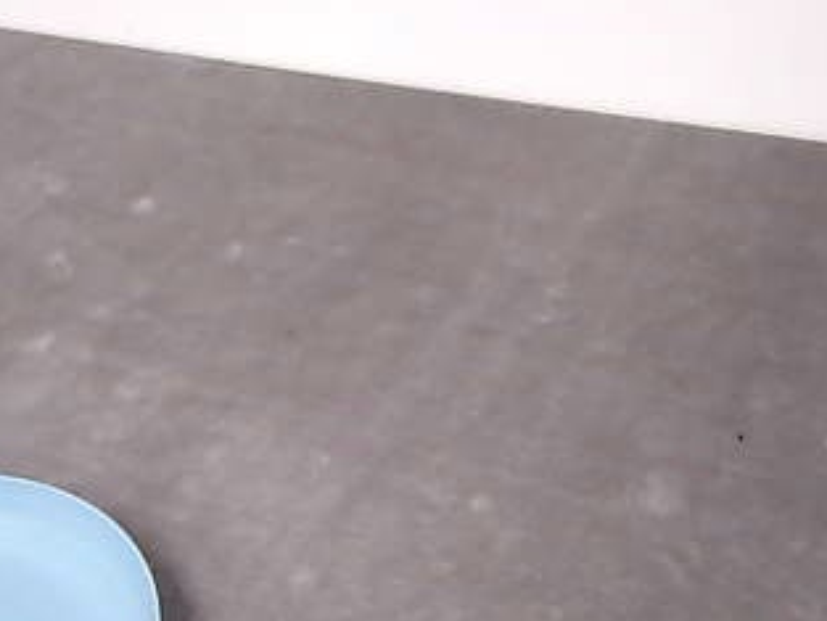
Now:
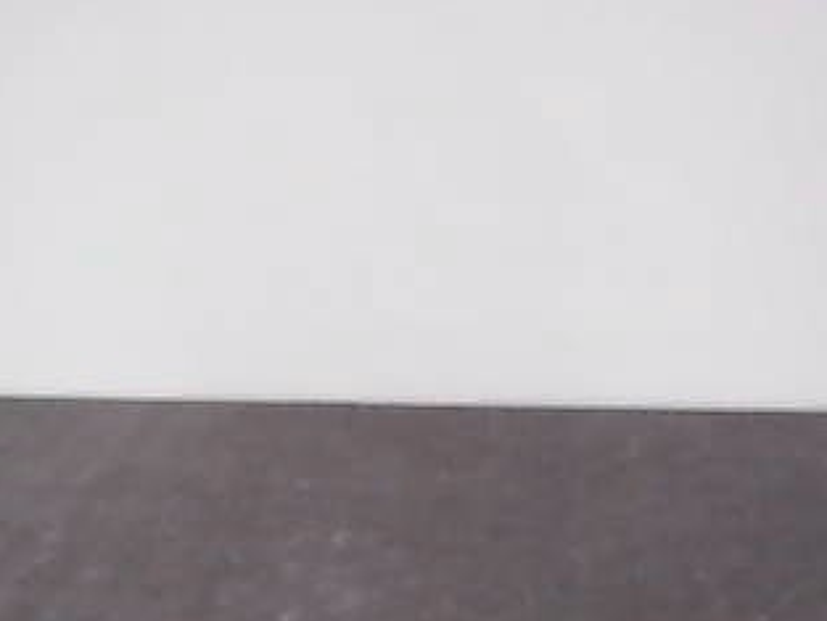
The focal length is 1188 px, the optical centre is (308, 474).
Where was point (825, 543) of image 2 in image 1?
out of view
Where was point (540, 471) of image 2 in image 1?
out of view
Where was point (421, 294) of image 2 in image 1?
out of view
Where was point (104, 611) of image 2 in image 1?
[619, 396]
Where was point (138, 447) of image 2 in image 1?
[650, 186]
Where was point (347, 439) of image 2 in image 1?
out of view
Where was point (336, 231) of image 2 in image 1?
out of view
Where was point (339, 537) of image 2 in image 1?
out of view
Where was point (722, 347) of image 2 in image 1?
out of view
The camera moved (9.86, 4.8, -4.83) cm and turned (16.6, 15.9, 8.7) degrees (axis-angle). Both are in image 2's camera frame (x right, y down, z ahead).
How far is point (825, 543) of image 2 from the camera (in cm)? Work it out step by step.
Same point in image 1: out of view, so can't triangulate
Estimated depth ~ 64.5 cm
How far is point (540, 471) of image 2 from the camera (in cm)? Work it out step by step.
Same point in image 1: out of view, so can't triangulate
Estimated depth ~ 74.2 cm
